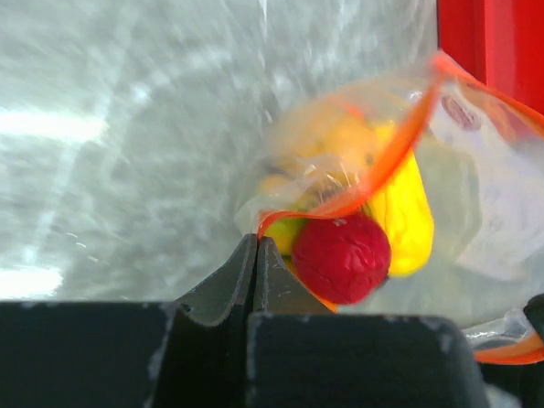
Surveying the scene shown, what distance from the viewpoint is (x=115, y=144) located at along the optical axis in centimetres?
30.7

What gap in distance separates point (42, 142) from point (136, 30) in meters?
0.12

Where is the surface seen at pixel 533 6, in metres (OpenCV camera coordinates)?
(0.388, -0.293, 0.522)

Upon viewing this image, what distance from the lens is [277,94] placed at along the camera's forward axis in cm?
36.5

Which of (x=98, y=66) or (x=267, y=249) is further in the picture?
(x=98, y=66)

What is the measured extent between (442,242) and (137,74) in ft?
1.38

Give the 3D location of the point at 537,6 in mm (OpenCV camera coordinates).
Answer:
(396, -294, 524)

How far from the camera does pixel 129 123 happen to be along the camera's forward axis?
31.1 cm

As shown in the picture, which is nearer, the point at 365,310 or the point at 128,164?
the point at 128,164

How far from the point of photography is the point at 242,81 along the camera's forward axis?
34.9cm

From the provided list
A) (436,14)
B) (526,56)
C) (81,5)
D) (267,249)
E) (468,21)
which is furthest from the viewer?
(526,56)

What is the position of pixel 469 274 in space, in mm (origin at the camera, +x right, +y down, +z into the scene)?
(279, 100, 500)

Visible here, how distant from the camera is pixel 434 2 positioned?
44.3cm

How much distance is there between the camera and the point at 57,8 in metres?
0.28

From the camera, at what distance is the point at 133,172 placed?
0.31 m

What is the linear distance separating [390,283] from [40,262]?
0.37 meters

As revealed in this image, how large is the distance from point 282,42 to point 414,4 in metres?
0.19

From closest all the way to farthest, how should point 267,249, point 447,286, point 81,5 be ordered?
point 267,249 < point 81,5 < point 447,286

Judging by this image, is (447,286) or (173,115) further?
(447,286)

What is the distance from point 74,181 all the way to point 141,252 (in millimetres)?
82

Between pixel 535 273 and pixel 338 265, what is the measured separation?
51.7 cm

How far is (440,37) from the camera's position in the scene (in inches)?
17.44

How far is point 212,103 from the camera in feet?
1.11
